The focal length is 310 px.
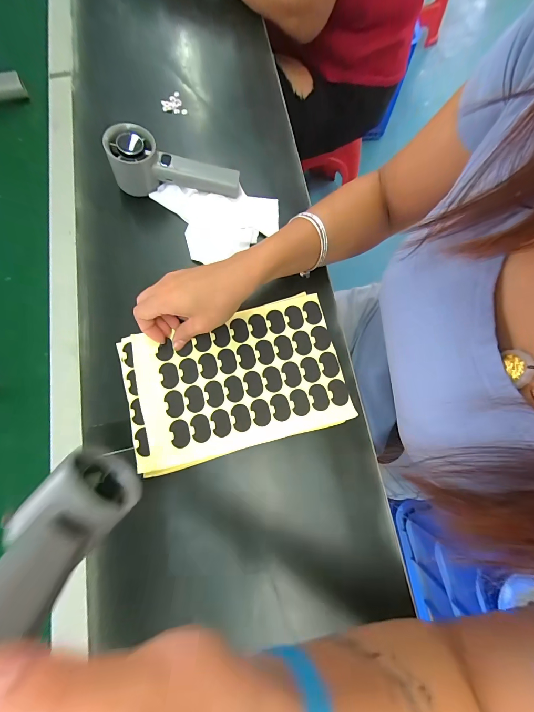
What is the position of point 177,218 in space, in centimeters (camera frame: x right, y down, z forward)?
(-11.5, -17.7, 39.5)

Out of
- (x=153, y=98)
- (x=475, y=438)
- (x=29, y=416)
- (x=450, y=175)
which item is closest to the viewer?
(x=475, y=438)

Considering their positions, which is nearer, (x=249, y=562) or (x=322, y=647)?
(x=322, y=647)

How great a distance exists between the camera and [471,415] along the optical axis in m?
0.19

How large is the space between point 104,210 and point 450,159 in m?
0.40

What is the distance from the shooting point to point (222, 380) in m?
0.34

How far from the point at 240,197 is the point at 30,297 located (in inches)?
11.71

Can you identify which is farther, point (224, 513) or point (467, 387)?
point (224, 513)

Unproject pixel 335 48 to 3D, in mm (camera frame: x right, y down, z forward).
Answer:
(128, -574, 572)

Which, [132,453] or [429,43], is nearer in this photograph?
[132,453]

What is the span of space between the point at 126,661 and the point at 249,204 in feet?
1.42

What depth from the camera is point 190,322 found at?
0.31 meters

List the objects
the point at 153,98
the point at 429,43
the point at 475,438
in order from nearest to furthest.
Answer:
1. the point at 475,438
2. the point at 153,98
3. the point at 429,43

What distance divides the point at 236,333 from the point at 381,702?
12.06 inches

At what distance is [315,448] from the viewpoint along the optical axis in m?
0.34

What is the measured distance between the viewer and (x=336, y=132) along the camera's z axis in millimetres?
732

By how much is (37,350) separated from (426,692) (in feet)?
1.57

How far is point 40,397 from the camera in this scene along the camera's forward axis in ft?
1.21

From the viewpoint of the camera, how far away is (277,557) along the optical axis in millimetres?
332

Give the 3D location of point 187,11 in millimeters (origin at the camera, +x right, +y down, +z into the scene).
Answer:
(-123, -535, 475)

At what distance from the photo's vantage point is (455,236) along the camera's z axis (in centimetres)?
20.0

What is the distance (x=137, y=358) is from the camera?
34.0 cm

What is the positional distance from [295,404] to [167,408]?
13.8cm
